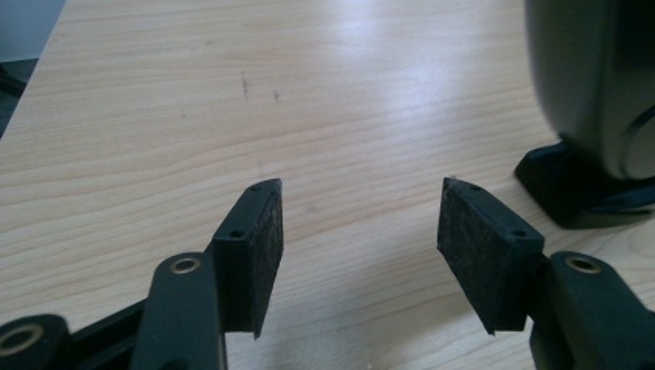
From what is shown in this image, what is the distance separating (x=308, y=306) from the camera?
0.14 meters

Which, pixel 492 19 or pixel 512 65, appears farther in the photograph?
pixel 492 19

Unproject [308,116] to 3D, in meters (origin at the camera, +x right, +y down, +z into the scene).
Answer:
(-0.013, -0.046, 0.224)

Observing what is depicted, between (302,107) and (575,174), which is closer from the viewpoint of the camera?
(575,174)

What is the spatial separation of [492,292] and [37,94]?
0.987ft

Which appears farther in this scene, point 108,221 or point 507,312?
point 108,221

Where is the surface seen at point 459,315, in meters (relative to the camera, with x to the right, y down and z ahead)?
(0.055, 0.055, 0.141)

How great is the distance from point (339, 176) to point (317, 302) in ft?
0.24

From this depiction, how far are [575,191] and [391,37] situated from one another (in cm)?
20.2

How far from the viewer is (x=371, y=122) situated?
0.22 m

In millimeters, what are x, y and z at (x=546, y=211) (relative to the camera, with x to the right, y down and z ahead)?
(115, 14, 176)

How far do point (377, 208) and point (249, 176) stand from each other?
7.3 centimetres

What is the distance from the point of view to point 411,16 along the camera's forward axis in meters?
0.33

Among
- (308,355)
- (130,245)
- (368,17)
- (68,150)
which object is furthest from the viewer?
(368,17)

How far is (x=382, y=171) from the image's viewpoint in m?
0.19

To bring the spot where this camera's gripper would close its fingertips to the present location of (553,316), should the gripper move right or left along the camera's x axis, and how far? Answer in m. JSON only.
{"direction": "right", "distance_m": 0.035}

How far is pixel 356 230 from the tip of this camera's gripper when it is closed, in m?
0.06

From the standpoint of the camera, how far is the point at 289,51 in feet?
0.92

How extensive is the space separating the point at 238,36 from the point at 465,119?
0.20m

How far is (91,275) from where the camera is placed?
0.15 metres

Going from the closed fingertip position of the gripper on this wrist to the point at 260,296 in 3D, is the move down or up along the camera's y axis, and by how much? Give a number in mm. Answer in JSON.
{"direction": "down", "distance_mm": 19}

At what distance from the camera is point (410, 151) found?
20.5 centimetres

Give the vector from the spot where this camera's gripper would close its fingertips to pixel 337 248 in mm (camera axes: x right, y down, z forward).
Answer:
(-5, 23, 47)

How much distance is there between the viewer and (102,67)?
258 millimetres

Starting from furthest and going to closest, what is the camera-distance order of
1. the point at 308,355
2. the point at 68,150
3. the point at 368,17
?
the point at 368,17, the point at 68,150, the point at 308,355

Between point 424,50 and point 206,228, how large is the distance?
232mm

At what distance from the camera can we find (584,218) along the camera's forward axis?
0.531ft
